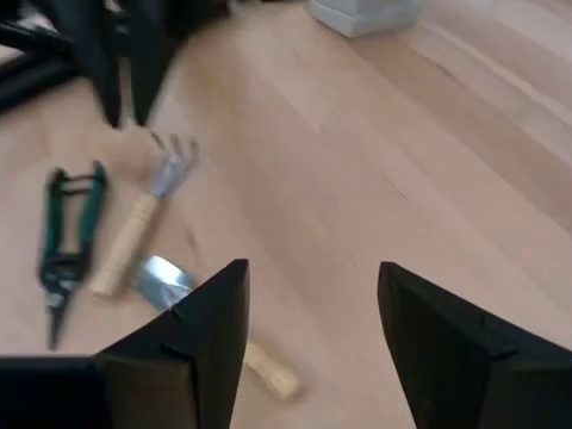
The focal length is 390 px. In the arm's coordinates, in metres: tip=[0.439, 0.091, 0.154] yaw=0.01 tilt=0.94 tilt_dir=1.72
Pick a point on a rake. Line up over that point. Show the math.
Rake: at (142, 215)
Where the gripper would land: (346, 378)
Error right in the picture ≈ -0.157 m
Error up in the picture ≈ 0.129 m
Picture right, in the arm's axes = (cos(yaw), sin(yaw)) = (cos(0.01), sin(0.01)) = (1.000, 0.010)
Picture up, in the arm's axes = (-sin(yaw), cos(yaw)) = (-0.010, 1.000)
Move = error right × picture right + error up × picture up = -0.157 × (1.000, 0.010) + 0.129 × (-0.010, 1.000) = (-0.158, 0.127) m
Goal = tip + move = (0.439, 0.091) + (-0.158, 0.127) = (0.281, 0.218) m
Distance to move = √((-0.158)² + 0.127²) = 0.203 m
Already lined up (within 0.02 m)? 0.203 ≥ 0.02, so no
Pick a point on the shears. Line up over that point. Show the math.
Shears: at (63, 252)
Where the gripper would land: (346, 378)
Error right in the picture ≈ -0.230 m
Error up in the picture ≈ 0.104 m
Picture right, in the arm's axes = (cos(yaw), sin(yaw)) = (cos(0.01), sin(0.01)) = (1.000, 0.010)
Picture up, in the arm's axes = (-sin(yaw), cos(yaw)) = (-0.010, 1.000)
Move = error right × picture right + error up × picture up = -0.230 × (1.000, 0.010) + 0.104 × (-0.010, 1.000) = (-0.231, 0.102) m
Goal = tip + move = (0.439, 0.091) + (-0.231, 0.102) = (0.208, 0.193) m
Distance to move = √((-0.231)² + 0.102²) = 0.253 m
Already lined up (within 0.02 m)? 0.253 ≥ 0.02, so no
